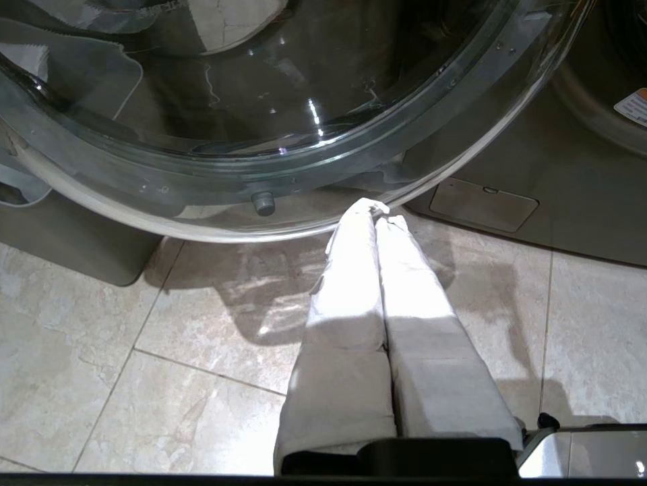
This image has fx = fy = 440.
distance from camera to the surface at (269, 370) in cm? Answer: 73.8 cm
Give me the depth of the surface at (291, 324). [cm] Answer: 77.4 cm
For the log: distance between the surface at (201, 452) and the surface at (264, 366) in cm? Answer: 16.0 cm
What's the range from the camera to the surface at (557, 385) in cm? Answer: 71.9 cm
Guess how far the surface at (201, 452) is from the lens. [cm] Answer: 68.2 cm
